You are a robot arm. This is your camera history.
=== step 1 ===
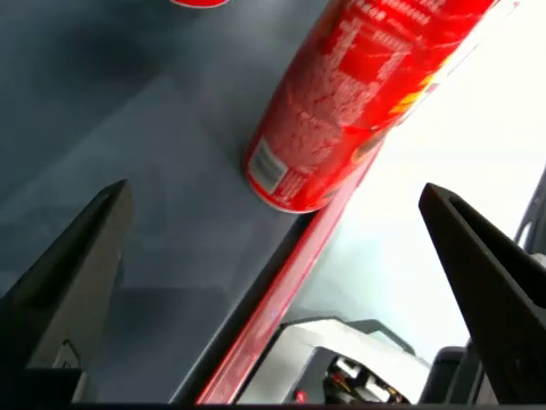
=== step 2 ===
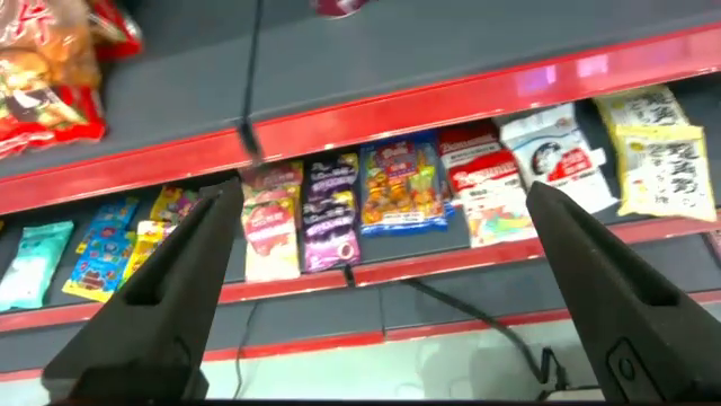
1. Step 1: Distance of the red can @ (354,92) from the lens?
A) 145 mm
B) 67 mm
A
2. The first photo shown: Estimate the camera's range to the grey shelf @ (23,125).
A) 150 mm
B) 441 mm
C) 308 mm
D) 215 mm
D
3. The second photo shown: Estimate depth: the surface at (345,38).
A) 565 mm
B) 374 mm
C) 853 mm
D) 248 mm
B
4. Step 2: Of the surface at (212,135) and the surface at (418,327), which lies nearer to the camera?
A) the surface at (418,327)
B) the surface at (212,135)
B
